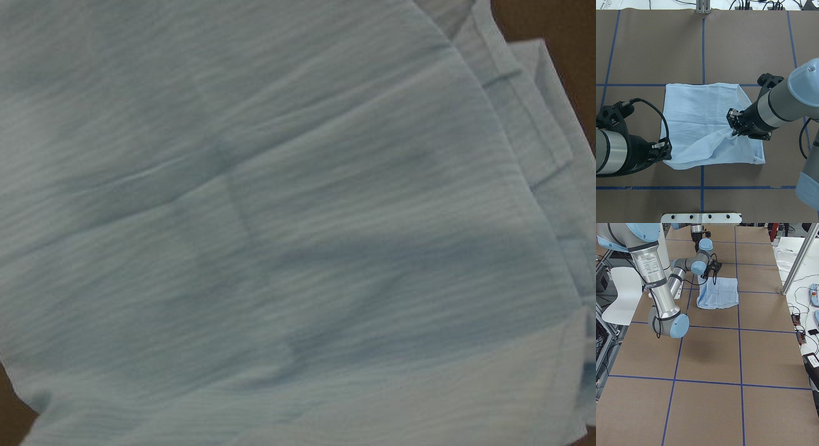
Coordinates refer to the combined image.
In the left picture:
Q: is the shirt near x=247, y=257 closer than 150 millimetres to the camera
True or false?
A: False.
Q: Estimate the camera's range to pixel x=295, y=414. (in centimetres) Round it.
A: 32 centimetres.
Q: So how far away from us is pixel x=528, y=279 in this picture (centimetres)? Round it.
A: 30 centimetres.
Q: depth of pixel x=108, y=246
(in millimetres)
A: 347 millimetres.
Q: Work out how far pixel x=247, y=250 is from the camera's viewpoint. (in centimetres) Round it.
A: 33 centimetres.
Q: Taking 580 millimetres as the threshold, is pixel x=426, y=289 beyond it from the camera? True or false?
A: False.
